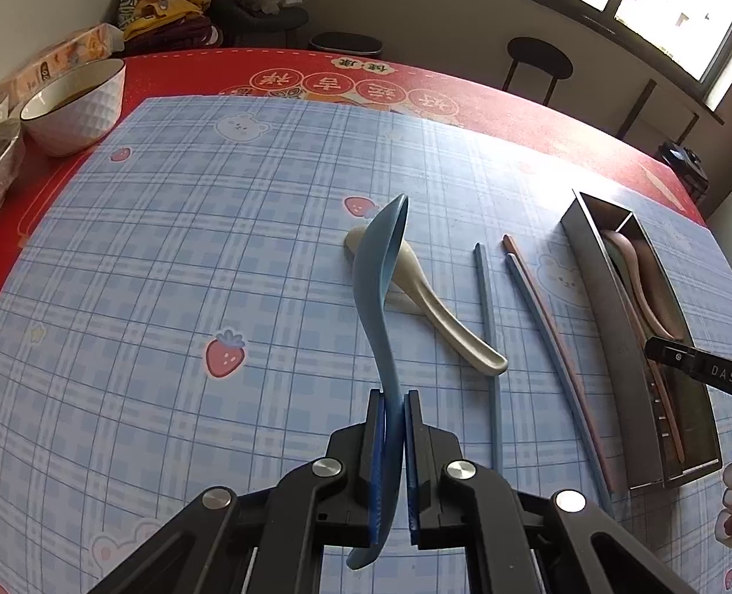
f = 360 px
If you stretched a string from pixel (417, 441) straight to pixel (577, 158), how long would it be? Tell me briefly.
distance from pixel (417, 441) to pixel (577, 158) is roughly 50.8 cm
If you stretched a string from pixel (428, 529) straight to the checked tablecloth at (163, 270), how long would it be? Use a full sentence.
distance from pixel (428, 529) to the checked tablecloth at (163, 270) is roughly 23.4 cm
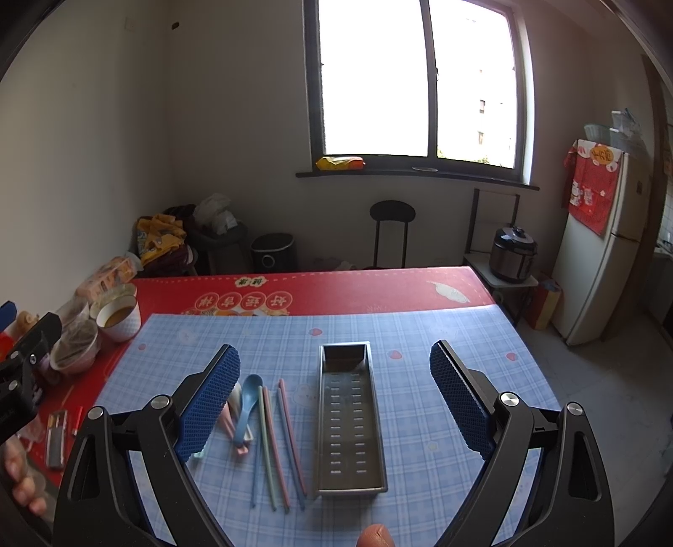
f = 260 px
If you stretched a string from the empty metal utensil tray at (351, 421) straight to the chopsticks at (273, 442), how long would it be? Use a full sentence.
distance from the empty metal utensil tray at (351, 421) to the chopsticks at (273, 442) is roughly 12.9 cm
If you stretched a string from the blue checked worktop at (420, 337) straight to pixel (348, 353), how long would it be? Use a full sentence.
distance from the blue checked worktop at (420, 337) to pixel (348, 353) is roughly 16.7 cm
